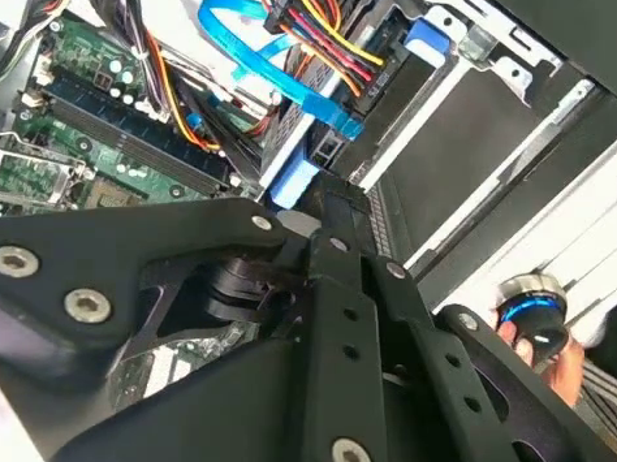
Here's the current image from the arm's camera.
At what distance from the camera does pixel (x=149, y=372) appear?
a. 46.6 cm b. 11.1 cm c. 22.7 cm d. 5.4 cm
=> a.
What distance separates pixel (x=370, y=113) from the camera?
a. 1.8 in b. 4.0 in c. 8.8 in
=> c.
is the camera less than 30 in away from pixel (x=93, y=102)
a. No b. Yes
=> b.
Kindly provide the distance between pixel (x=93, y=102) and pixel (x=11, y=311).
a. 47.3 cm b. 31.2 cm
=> b.
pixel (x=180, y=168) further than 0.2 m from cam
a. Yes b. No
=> a.
